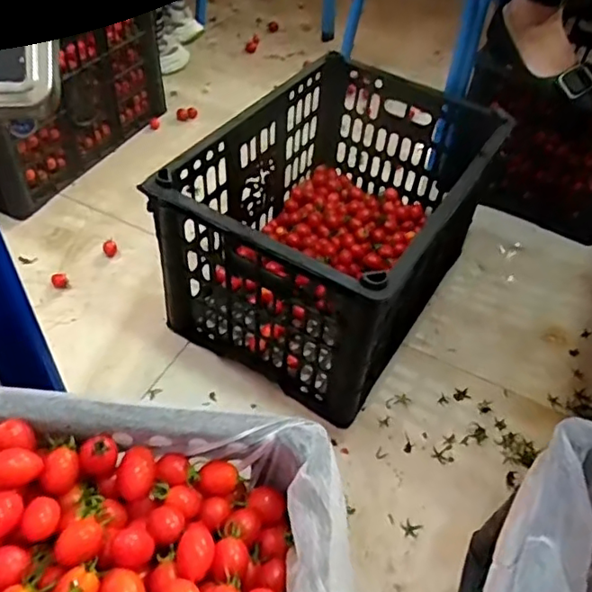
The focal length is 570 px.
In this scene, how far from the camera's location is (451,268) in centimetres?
99.4

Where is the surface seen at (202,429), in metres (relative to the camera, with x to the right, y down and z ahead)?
(-0.065, 0.093, 0.398)

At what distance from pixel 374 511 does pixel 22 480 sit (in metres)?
0.476

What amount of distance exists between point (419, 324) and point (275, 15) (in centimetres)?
105.7

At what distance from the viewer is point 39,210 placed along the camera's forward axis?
102.1cm

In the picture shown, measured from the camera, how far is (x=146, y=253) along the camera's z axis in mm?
974

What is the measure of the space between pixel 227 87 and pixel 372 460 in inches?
36.73

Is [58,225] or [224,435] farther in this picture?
[58,225]

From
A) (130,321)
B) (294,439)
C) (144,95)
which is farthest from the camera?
(144,95)

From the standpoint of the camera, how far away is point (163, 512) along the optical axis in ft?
1.235

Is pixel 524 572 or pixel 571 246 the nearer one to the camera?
pixel 524 572

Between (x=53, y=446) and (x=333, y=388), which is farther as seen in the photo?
(x=333, y=388)

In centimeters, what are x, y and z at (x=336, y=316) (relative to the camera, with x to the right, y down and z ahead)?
(4.6, 2.3, 66.5)

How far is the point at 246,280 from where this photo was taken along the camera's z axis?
0.729m

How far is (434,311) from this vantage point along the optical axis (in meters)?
0.938

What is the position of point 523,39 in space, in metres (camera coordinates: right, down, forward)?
(0.353, -0.399, 0.894)

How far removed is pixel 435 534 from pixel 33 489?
506 millimetres

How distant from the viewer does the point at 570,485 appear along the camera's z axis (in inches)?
18.93

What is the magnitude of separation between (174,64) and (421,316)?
33.22 inches

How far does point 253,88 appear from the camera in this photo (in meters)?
1.327

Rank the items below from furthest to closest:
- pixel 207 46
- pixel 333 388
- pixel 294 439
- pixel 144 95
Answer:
pixel 207 46 → pixel 144 95 → pixel 333 388 → pixel 294 439

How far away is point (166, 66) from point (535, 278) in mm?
925

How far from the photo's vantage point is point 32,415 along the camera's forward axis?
1.288 feet
